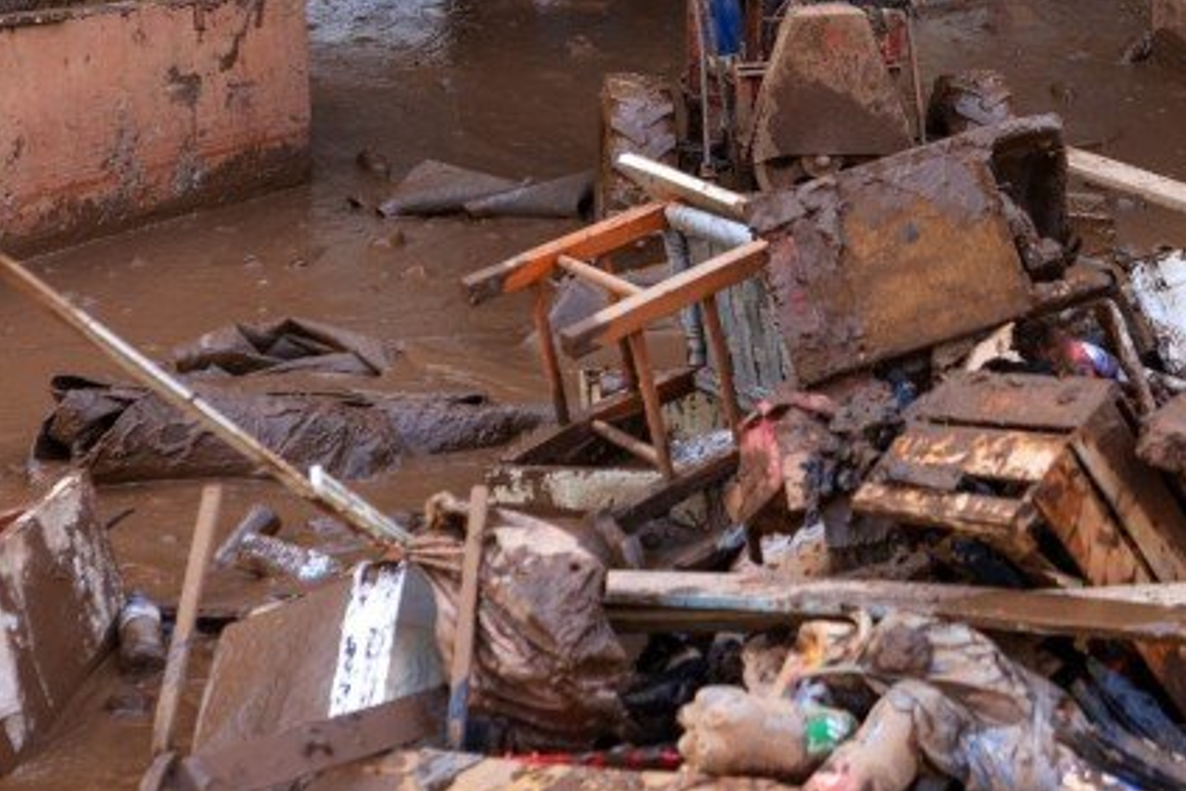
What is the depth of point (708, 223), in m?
5.52
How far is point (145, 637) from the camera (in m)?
4.86
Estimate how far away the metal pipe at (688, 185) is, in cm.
554.7
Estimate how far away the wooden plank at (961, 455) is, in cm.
453.9
